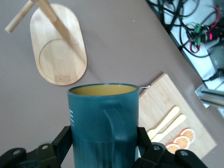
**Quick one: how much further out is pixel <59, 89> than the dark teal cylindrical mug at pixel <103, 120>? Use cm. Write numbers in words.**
twenty-eight centimetres

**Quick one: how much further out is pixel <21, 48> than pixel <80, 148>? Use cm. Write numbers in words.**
twenty-five centimetres

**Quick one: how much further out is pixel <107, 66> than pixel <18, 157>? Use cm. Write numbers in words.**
thirty-one centimetres

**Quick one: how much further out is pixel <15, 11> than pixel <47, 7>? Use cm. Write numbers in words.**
six centimetres

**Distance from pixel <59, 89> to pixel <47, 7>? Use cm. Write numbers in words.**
twenty-one centimetres

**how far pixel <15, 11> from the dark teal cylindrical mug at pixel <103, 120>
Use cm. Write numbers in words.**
forty-two centimetres

